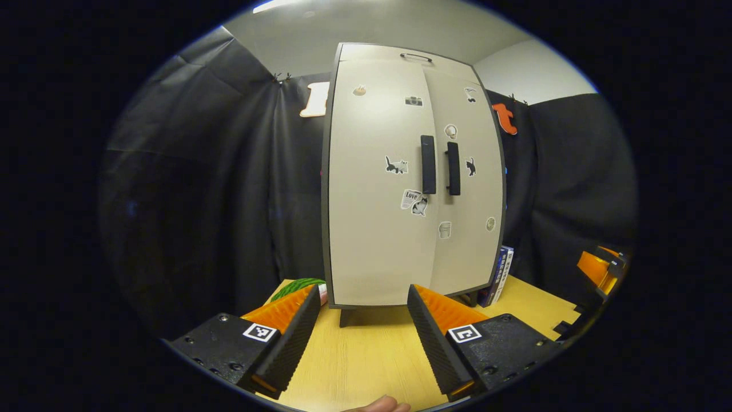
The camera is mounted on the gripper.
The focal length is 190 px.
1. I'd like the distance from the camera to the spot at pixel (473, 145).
34.9 cm
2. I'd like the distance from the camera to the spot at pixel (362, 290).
36.3 cm
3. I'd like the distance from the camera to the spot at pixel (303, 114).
82.8 cm
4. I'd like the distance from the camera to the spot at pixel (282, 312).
9.0 cm
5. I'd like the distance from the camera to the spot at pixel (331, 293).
36.3 cm
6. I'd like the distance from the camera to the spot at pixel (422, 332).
8.9 cm
